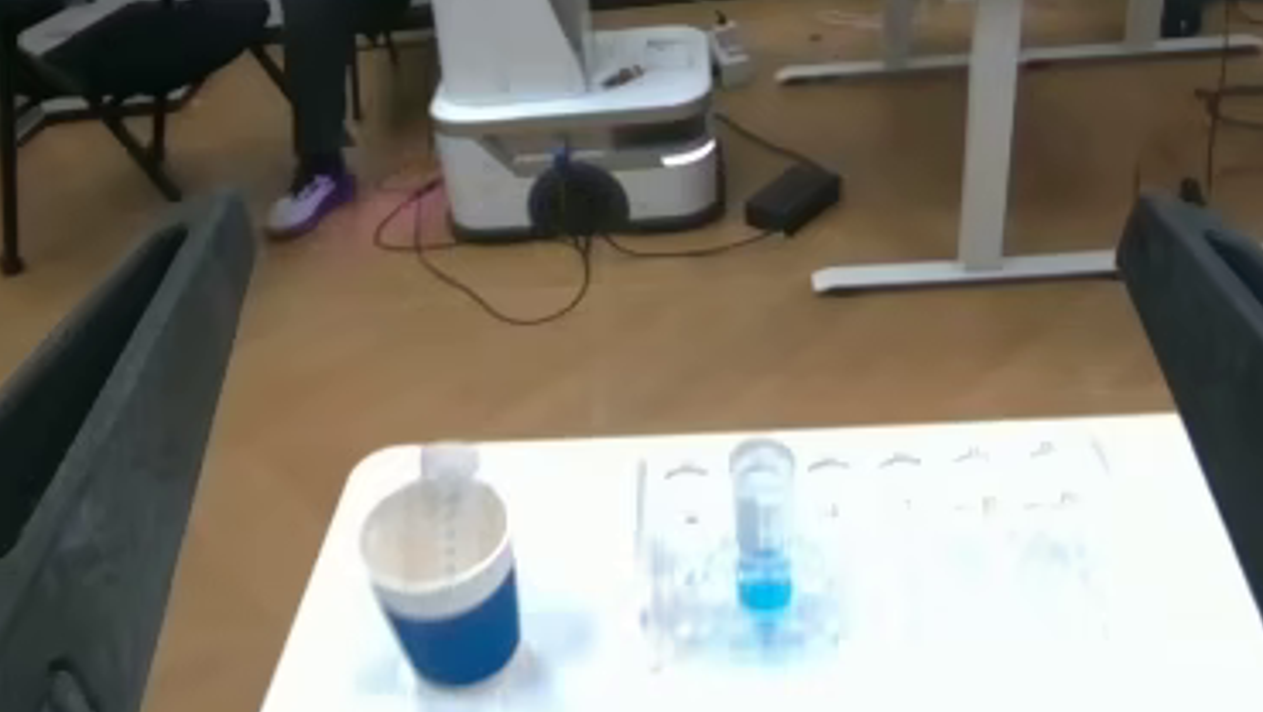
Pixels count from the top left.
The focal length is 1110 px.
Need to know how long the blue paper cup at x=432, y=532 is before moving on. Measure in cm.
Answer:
about 10.4 centimeters
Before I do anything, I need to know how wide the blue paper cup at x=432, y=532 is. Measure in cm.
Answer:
about 6.5 centimeters
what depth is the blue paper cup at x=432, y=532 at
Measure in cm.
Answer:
about 54.1 centimeters
